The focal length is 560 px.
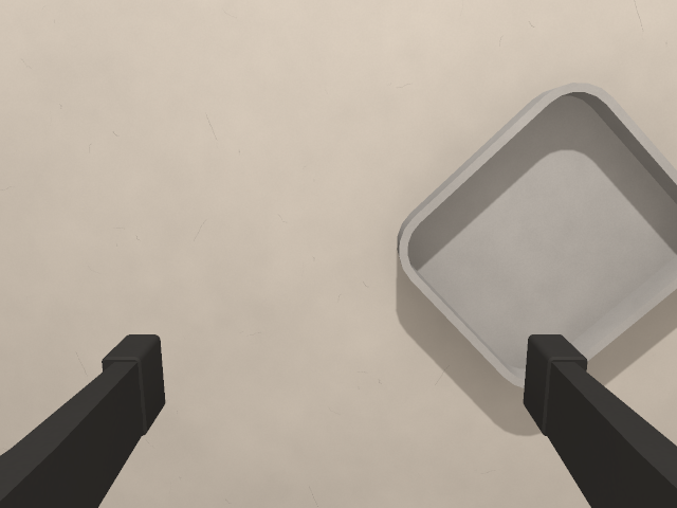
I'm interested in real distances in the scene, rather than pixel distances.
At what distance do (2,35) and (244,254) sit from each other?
0.172 m

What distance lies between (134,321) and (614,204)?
27.2cm

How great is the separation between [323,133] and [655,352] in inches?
8.66

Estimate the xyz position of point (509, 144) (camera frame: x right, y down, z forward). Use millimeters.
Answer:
(89, -57, 290)

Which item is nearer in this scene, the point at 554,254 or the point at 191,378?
the point at 554,254

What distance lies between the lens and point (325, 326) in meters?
0.316

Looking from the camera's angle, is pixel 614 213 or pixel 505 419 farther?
pixel 505 419

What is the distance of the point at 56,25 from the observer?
293 mm

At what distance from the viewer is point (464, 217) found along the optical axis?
29.8 cm

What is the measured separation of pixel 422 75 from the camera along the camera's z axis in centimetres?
28.9

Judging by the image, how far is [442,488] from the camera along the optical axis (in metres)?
0.331

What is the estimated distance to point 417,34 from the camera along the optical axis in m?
0.286

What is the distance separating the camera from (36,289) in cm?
32.0

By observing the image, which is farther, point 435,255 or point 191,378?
point 191,378

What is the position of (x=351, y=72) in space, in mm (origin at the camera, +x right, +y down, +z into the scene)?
(7, -95, 290)

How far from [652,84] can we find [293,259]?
0.208 metres

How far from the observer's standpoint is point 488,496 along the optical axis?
330 millimetres
